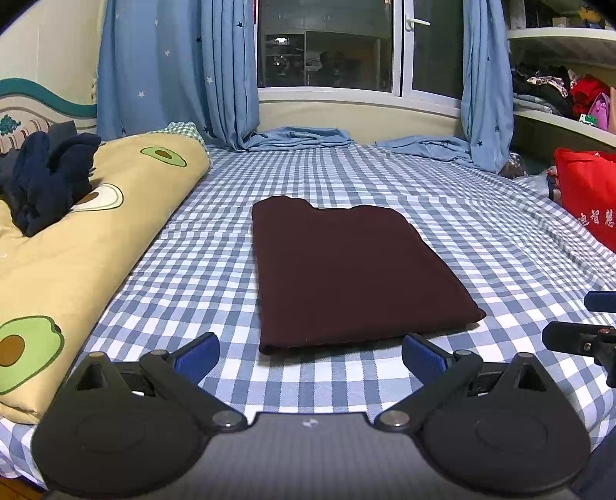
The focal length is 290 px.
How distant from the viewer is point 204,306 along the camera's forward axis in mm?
342

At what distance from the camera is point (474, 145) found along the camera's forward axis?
3.839 feet

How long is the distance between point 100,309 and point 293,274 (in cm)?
26.8

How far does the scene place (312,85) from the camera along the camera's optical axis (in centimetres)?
133.7

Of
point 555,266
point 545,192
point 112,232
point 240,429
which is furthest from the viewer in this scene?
point 545,192

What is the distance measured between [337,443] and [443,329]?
11.94 inches

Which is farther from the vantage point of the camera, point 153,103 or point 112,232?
point 153,103

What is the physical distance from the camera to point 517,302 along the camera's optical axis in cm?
34.8

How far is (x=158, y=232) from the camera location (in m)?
0.507

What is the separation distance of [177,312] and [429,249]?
362 mm

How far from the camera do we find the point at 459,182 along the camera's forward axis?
0.899m

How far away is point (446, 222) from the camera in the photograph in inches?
23.20

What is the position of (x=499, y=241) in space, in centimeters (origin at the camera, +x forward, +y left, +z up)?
(52.0, -40.7, 5.6)

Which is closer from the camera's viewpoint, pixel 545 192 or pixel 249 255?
pixel 249 255

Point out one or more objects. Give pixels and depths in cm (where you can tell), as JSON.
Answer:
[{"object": "red bag", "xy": [589, 200]}, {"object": "blue-checked bed", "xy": [216, 292], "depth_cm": 36.8}, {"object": "dark maroon garment", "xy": [346, 269], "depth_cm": 35.4}, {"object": "yellow avocado-print quilt", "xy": [77, 246], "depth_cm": 30.2}]

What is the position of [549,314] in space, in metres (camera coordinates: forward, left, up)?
(0.319, -0.365, -0.073)

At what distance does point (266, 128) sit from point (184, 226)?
1013 millimetres

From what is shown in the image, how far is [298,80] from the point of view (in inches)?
51.81
